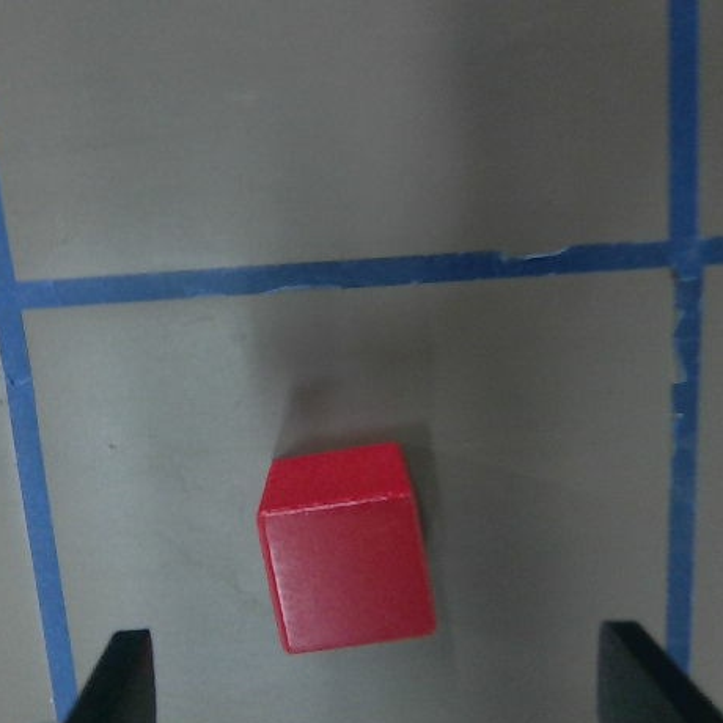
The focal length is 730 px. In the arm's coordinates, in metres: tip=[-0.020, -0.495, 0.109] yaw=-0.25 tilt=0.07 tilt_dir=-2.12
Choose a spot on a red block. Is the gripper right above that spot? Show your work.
Red block: at (343, 546)
Spot straight below the gripper: (360, 538)
Error right in the picture ≈ -0.006 m
Error up in the picture ≈ -0.002 m
Picture right, in the arm's axes = (cos(yaw), sin(yaw)) = (cos(-0.25), sin(-0.25)) = (0.969, -0.247)
Picture up, in the arm's axes = (-sin(yaw), cos(yaw)) = (0.247, 0.969)
Move = error right × picture right + error up × picture up = -0.006 × (0.969, -0.247) + (-0.002) × (0.247, 0.969) = (-0.006, 0.000) m
New position = tip + move = (-0.020, -0.495) + (-0.006, 0.000) = (-0.026, -0.495) m
Distance to move = √((-0.006)² + 0.000²) = 0.006 m
Lined up (within 0.02 m)? 0.006 < 0.02, so yes
